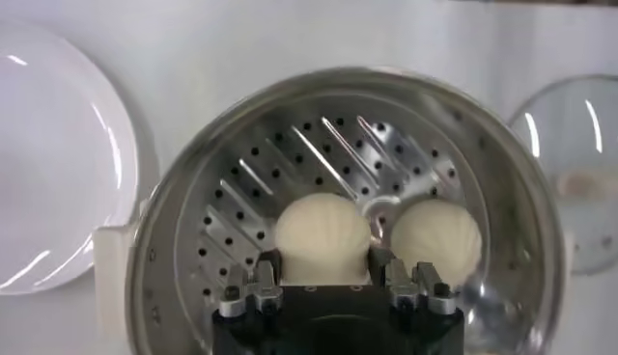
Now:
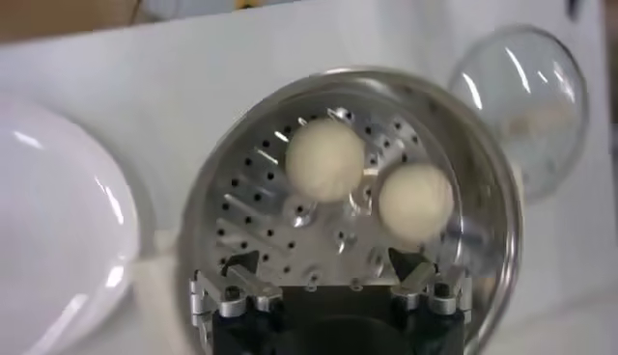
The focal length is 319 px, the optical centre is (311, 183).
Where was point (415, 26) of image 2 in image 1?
[484, 49]
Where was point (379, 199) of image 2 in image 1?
[393, 231]
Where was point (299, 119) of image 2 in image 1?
[323, 118]
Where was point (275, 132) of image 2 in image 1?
[292, 127]
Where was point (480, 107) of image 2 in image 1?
[536, 155]
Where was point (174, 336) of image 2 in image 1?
[120, 323]
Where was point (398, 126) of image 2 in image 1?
[435, 154]
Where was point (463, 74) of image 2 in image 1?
[526, 114]
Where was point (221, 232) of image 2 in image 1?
[207, 221]
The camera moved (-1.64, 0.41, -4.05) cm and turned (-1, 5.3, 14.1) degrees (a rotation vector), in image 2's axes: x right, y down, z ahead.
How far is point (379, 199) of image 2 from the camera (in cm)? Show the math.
Match in image 1: (393, 231)
Lens distortion: small
With the camera's turn undone = (393, 231) rotated by (1, -5.3, -14.1) degrees = (371, 207)
Disparity in x = 371 - 379 = -8 px, too small to triangulate
Depth: about 32.3 cm
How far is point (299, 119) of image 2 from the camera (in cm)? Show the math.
Match in image 1: (323, 118)
Lens distortion: small
With the camera's turn undone = (323, 118) rotated by (1, -5.3, -14.1) degrees = (277, 115)
Disparity in x = 277 - 299 = -22 px
Pixels from centre = 277 - 311 = -34 px
Depth = (focal length * move right - pixels from centre * move ahead) / disparity = (319 * (-1.64) - (-34) * (-4.05)) / (-22) = (-523.16 - 137.7) / (-22) = -660.86 / (-22) = 30.0 cm
